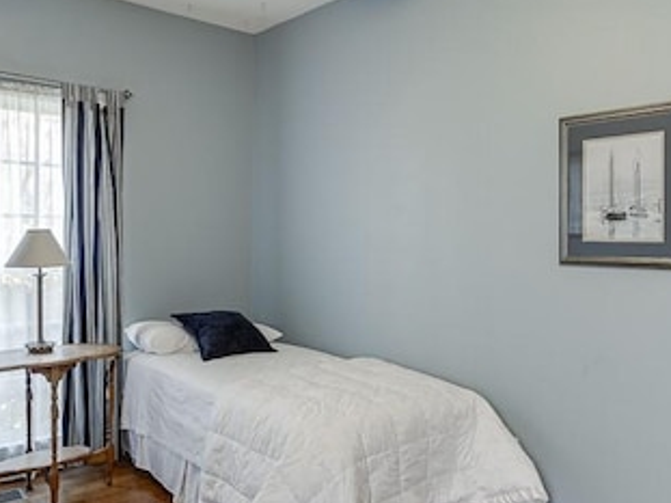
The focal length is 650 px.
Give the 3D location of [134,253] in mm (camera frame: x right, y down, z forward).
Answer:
(-1203, 12, 3862)

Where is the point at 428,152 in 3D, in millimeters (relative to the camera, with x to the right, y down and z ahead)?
(464, -501, 3275)

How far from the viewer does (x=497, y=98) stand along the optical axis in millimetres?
2953

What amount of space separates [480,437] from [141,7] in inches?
121

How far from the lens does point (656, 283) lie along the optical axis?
8.05 feet

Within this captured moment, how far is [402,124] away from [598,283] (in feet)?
4.36

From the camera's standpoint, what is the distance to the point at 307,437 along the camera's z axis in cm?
245

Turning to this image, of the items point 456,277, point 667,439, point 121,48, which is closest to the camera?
point 667,439

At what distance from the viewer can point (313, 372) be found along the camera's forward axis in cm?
316

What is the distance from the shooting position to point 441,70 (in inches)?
126

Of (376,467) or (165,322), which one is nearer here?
(376,467)

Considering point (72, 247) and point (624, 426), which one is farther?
point (72, 247)

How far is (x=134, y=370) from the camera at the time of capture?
359 cm

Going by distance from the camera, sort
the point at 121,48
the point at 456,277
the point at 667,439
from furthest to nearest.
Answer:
1. the point at 121,48
2. the point at 456,277
3. the point at 667,439

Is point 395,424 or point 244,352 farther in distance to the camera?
point 244,352

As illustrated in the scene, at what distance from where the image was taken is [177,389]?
321 centimetres

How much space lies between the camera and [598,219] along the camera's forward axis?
259 cm

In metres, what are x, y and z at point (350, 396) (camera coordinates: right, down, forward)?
(0.06, 0.61, 2.76)

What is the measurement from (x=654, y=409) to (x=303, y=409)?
4.36ft

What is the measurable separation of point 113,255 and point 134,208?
0.33 metres

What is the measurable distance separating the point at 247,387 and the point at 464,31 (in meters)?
1.94

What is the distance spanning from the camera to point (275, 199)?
4322 millimetres

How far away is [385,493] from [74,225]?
2.22m
